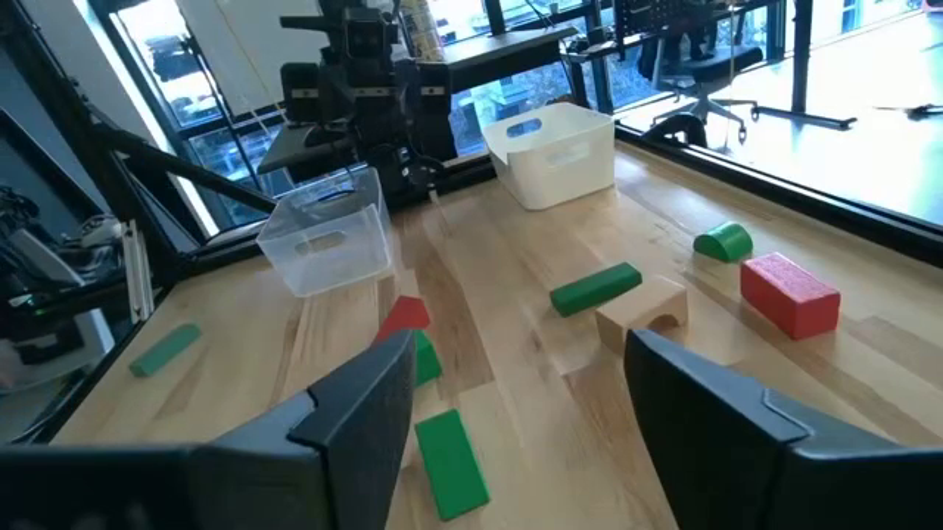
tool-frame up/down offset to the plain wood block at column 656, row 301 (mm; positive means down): 88
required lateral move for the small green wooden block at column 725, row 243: right
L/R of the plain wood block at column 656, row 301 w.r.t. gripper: right
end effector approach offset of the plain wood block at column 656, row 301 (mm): 215
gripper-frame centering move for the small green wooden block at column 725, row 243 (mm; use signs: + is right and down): 197, 69
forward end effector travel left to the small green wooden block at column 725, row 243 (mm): 291
